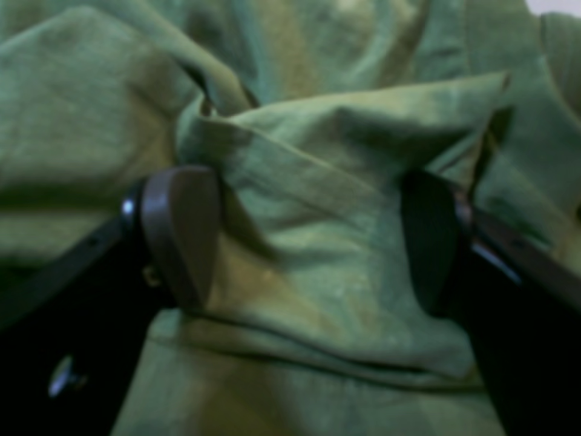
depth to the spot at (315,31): 0.11 m.
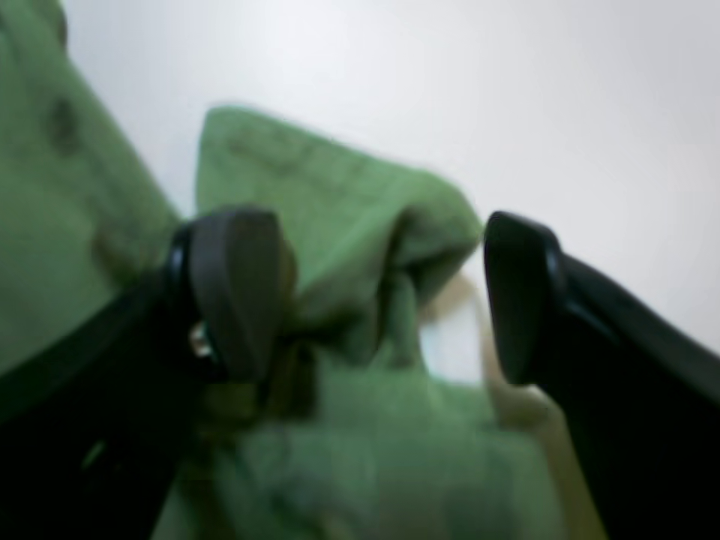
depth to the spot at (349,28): 0.15 m.
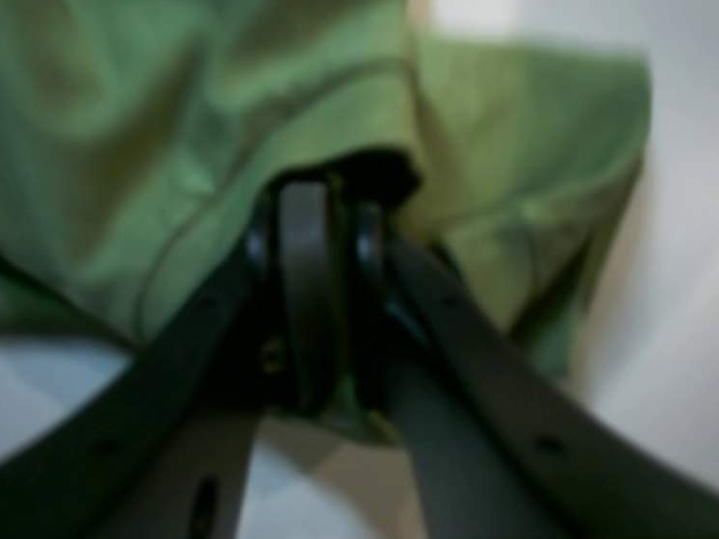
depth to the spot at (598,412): 0.18 m.
